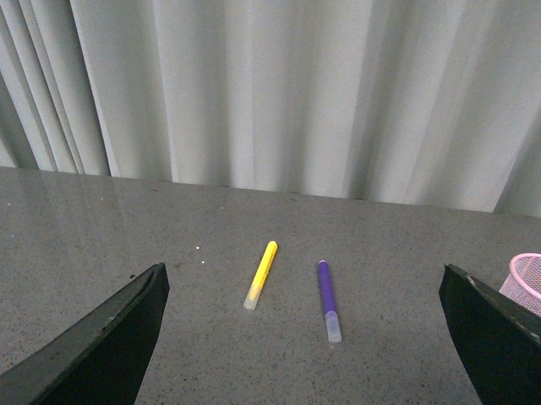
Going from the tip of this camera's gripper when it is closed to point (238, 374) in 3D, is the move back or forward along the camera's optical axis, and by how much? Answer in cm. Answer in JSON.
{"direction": "forward", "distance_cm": 25.4}

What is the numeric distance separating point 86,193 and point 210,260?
0.327 metres

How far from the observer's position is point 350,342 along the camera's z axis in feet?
1.296

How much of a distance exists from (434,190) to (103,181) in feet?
2.232

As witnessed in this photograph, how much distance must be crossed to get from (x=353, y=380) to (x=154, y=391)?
0.206m

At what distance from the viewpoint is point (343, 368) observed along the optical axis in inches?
14.41

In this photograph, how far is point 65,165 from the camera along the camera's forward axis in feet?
2.398

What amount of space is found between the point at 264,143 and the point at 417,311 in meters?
0.384

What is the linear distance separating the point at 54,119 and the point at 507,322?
0.794 meters

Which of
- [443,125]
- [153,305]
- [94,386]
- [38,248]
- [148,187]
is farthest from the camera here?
[148,187]

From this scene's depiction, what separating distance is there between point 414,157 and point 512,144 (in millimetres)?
166

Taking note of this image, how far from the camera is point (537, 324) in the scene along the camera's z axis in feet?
0.243

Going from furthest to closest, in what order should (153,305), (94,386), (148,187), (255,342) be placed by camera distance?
(148,187) → (255,342) → (153,305) → (94,386)

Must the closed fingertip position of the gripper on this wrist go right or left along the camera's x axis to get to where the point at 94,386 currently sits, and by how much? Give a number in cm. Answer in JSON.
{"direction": "left", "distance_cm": 4.4}

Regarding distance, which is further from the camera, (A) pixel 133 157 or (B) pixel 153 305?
(A) pixel 133 157

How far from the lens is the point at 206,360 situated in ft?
1.204

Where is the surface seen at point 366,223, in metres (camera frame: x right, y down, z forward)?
(0.176, 0.028, 0.617)

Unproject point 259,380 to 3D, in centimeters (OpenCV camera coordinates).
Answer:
(-1.1, 18.1, 35.0)

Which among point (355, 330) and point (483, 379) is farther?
point (355, 330)

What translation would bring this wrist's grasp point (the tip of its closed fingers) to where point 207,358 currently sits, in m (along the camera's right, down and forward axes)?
(-0.078, 0.145, 0.268)

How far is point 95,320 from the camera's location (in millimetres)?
73

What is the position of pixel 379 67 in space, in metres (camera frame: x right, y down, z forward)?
(0.184, -0.235, 0.563)

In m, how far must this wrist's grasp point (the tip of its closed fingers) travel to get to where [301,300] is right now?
0.364

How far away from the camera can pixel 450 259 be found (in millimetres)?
535

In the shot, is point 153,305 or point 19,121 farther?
point 19,121

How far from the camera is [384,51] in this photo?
54.8 cm

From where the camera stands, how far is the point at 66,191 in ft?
2.181
